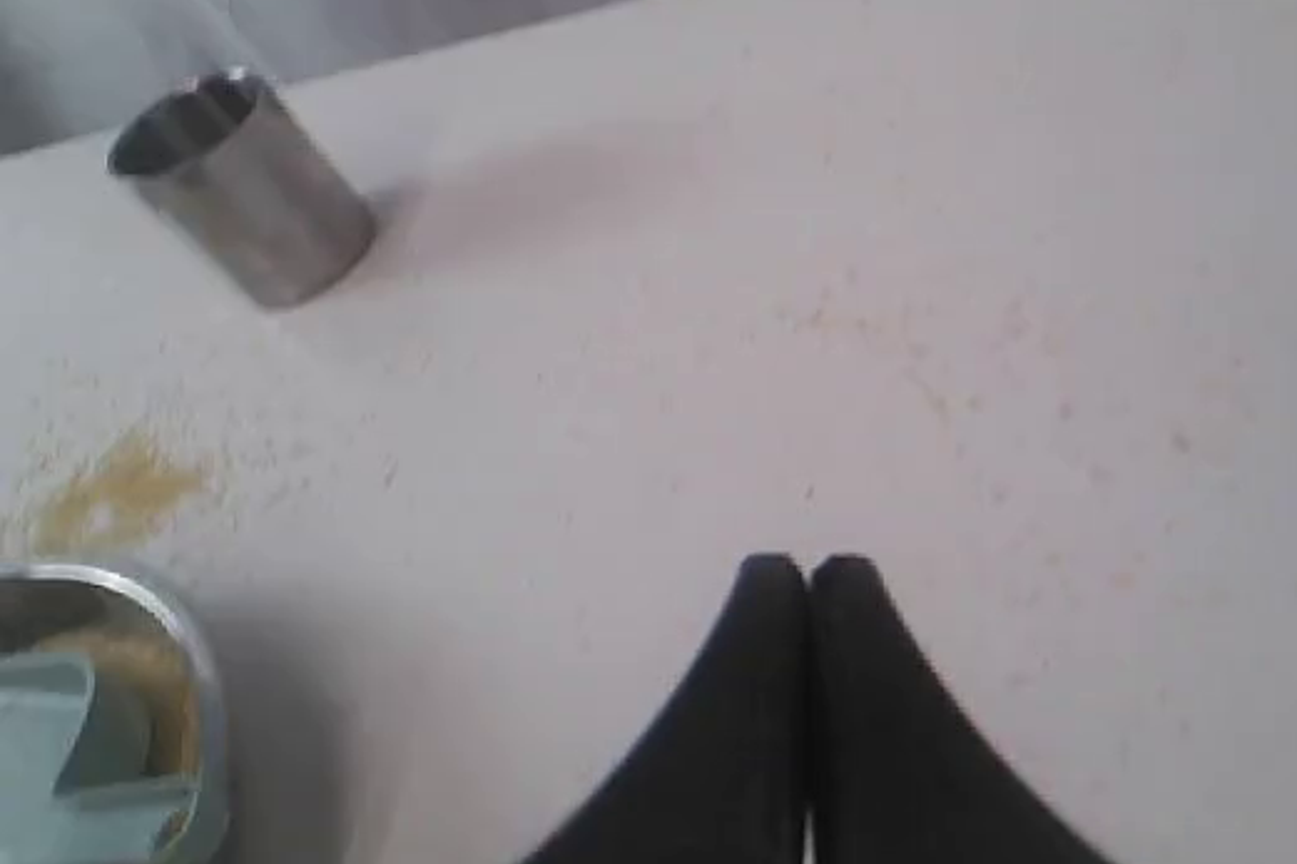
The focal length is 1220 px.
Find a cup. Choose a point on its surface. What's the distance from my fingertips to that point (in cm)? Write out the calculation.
Where the fingertips would meet: pixel (809, 645), depth ≈ 12.0 cm
Cup: pixel (212, 155), depth ≈ 48.9 cm
Forward = object depth − fingertip depth = 48.9 − 12.0 = 36.9 cm
Right of the fingertips ≈ -23.1 cm
Down from the fingertips ≈ -9.6 cm
Distance = √(forward² + right² + down²) = √(36.9² + (-23.1)² + (-9.6)²) = 44.6 cm
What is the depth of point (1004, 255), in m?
0.43
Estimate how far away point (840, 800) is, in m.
0.08
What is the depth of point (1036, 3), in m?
0.53
